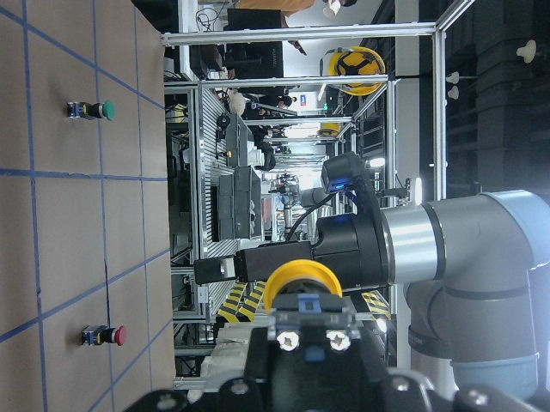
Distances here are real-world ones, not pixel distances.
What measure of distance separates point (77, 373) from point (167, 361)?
507 millimetres

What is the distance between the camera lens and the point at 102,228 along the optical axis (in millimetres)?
869

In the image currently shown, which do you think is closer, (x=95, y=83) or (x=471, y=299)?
(x=471, y=299)

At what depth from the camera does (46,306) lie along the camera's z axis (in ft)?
2.174

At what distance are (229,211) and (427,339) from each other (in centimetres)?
164.6

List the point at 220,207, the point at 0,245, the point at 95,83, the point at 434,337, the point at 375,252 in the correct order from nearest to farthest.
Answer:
1. the point at 375,252
2. the point at 434,337
3. the point at 0,245
4. the point at 95,83
5. the point at 220,207

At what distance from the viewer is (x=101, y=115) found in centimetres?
79.2

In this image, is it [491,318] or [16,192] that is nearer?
[491,318]

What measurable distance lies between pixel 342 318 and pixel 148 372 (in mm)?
1084

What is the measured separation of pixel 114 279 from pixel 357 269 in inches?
28.56

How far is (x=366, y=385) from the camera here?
0.116 m

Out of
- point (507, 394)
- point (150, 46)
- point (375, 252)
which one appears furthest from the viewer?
point (150, 46)

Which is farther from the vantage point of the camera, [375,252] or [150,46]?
[150,46]

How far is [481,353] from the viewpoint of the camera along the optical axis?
0.384 metres

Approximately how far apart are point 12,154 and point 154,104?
654 mm

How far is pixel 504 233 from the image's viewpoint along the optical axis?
0.351 m

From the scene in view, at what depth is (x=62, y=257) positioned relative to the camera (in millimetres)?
716

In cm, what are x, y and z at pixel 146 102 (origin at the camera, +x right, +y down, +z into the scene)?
(-38.8, -29.6, 115.1)

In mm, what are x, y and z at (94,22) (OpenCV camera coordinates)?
(-407, -398, 871)

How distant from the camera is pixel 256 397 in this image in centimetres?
10.4

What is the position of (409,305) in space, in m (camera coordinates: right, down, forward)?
(0.165, 0.129, 0.521)

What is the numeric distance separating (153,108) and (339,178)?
3.216 feet

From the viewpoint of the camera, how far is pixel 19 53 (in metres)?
0.627
